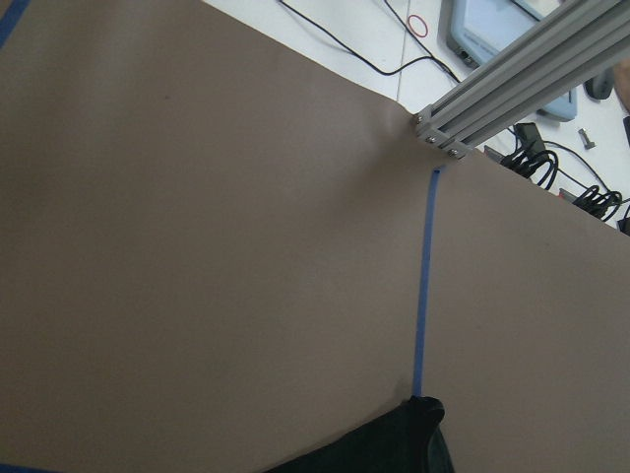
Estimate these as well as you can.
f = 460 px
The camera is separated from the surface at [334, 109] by 0.46 metres.
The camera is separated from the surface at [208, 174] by 0.37 metres.
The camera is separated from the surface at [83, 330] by 0.30 metres.
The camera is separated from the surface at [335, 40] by 0.64 metres.
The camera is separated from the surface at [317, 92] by 0.45 metres.
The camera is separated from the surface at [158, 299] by 0.33 metres.
